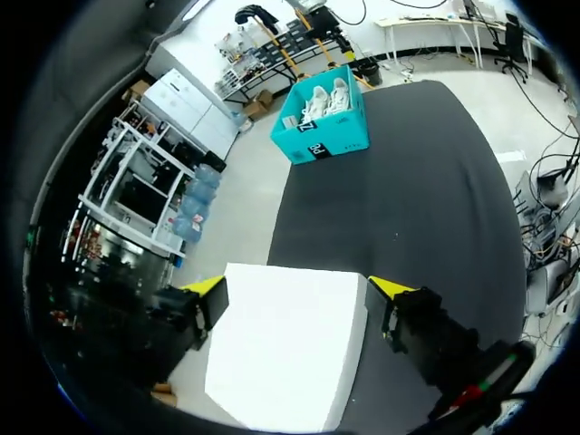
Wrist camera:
Q: distance between the white box located at column 290, row 353 and the shoebox located at column 326, row 138? Use centimetres. No need to be exact. Answer in a sentence.
Taking depth into account, the white box located at column 290, row 353 and the shoebox located at column 326, row 138 are 56cm apart.
Q: distance between the spot at pixel column 275, row 114 and the spot at pixel column 280, row 265? Use centimetres. No need to be exact. Answer in a sentence.
Taking depth into account, the spot at pixel column 275, row 114 and the spot at pixel column 280, row 265 are 294cm apart.
Q: distance between the spot at pixel column 444, row 285 and the spot at pixel column 341, row 80? Use centimetres. No need to be exact. Answer in a sentence.
Taking depth into account, the spot at pixel column 444, row 285 and the spot at pixel column 341, row 80 are 77cm apart.
